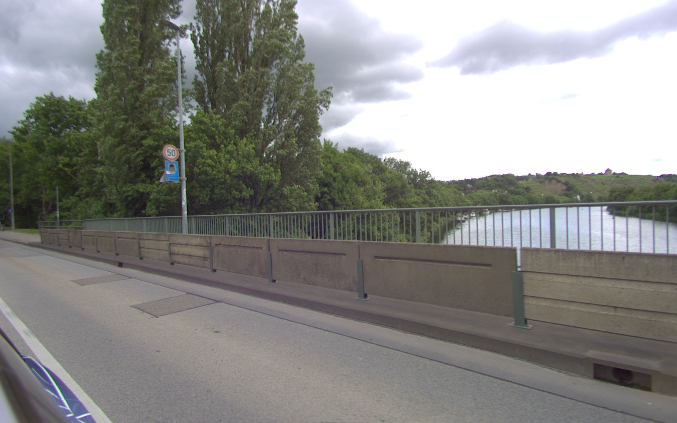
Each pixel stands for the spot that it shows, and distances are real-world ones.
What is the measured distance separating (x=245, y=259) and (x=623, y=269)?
5.78 metres

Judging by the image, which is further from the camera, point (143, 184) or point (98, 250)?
point (143, 184)

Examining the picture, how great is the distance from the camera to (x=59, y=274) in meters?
10.2

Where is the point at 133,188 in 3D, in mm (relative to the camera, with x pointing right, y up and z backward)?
(-15171, 1626, -26691)

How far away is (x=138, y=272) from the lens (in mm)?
9746

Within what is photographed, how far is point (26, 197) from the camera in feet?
156

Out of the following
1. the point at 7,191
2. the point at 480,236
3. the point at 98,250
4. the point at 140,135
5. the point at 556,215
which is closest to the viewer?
the point at 556,215

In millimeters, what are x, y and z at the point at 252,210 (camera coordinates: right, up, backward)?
(-6638, -3, -28957)

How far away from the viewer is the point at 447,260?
419 cm

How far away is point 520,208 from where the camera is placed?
6071 mm

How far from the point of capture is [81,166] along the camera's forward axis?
121ft

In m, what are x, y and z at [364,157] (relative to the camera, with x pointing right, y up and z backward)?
(6.32, 10.39, -70.40)

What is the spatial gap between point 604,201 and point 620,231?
0.46m

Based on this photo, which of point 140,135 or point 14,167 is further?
point 14,167

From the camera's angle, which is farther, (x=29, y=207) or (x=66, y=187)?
(x=29, y=207)

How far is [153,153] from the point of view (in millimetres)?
26131

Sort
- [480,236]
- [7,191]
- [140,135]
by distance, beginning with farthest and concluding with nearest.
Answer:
[7,191]
[140,135]
[480,236]

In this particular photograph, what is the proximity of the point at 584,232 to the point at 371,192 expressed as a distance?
47754mm

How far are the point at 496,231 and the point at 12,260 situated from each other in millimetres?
18536

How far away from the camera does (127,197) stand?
25.6 m

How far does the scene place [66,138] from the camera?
35.6m

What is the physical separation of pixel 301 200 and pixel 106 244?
54.7ft

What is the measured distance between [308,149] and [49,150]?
1066 inches
